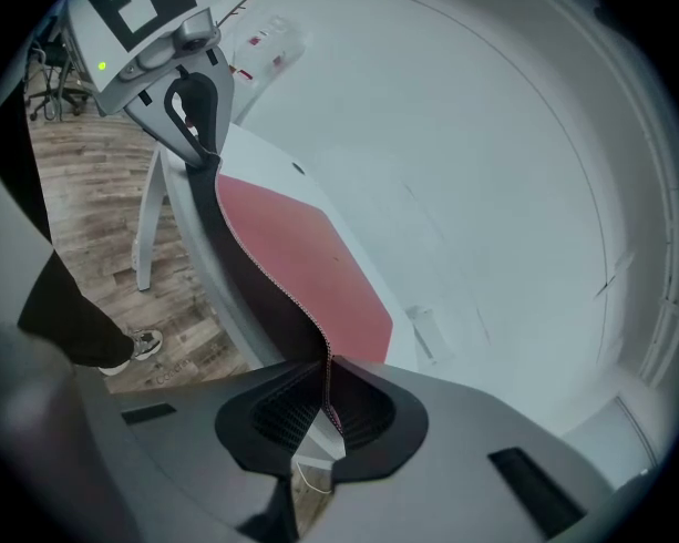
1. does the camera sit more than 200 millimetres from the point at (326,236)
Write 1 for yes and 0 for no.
1
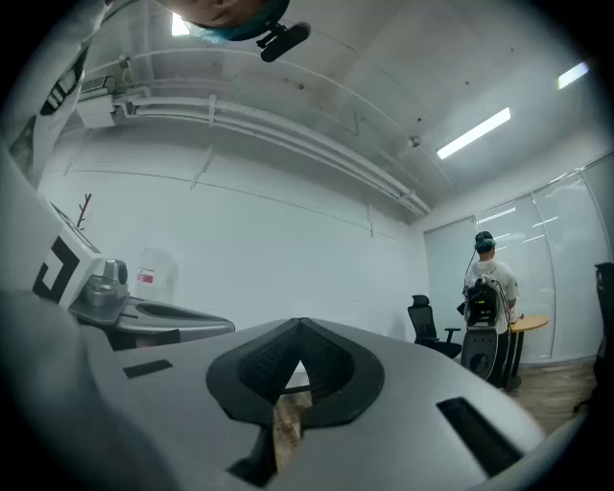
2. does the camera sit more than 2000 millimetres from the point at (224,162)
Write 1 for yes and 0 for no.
0
